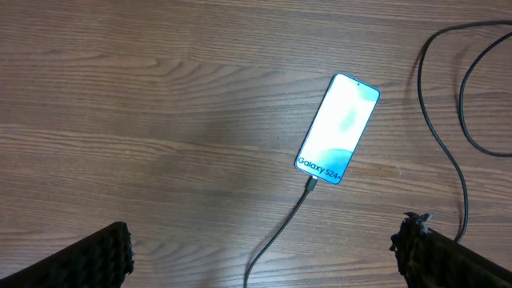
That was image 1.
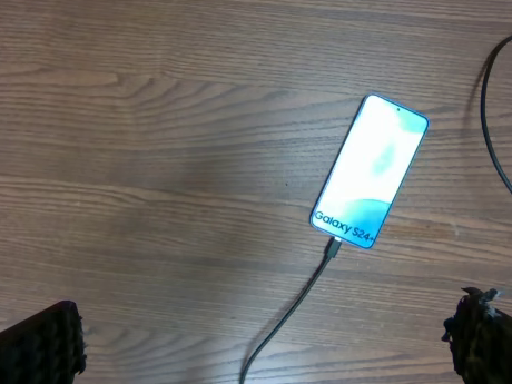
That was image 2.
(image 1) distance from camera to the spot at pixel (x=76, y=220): 16 inches.
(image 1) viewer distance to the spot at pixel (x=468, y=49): 15 inches.
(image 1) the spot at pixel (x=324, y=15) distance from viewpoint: 15 inches.
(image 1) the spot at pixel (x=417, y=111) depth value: 16 inches.
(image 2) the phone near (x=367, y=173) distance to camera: 15 inches.
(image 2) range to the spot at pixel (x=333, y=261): 16 inches.
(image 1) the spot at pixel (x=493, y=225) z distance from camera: 16 inches.
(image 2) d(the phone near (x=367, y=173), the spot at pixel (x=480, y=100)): 5 inches.
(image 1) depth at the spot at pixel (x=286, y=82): 16 inches.
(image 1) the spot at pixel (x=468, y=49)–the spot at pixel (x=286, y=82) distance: 11 inches.
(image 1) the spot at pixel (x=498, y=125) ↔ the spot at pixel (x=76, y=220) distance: 27 inches.
